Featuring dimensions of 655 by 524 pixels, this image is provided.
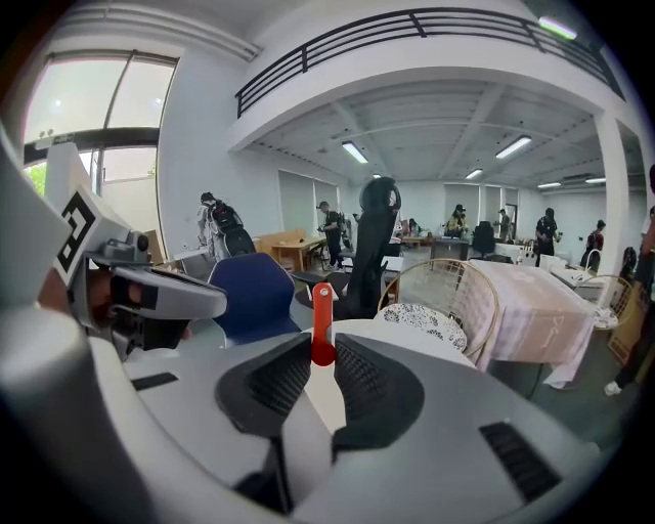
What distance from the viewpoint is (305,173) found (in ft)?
12.43

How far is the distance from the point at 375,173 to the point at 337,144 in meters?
2.35

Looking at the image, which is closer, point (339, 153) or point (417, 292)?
point (417, 292)

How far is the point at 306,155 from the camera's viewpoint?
132.08 inches

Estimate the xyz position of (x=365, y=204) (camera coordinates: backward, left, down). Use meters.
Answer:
(-0.659, -0.179, -0.245)

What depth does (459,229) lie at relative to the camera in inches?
114.03

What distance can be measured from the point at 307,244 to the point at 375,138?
2620 mm

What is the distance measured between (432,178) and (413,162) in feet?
4.28

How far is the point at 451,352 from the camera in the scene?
0.26 meters

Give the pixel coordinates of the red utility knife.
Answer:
(322, 313)

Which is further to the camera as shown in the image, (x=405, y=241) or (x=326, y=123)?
(x=405, y=241)

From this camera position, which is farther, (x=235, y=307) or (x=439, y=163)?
(x=439, y=163)

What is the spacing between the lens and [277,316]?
788 millimetres

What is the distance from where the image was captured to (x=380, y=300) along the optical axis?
808 millimetres

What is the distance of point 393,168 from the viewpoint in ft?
13.76

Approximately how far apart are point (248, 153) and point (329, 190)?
2.86 m

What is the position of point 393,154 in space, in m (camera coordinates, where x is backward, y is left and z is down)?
(-3.237, -1.683, -2.614)

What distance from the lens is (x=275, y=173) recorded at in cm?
303.4
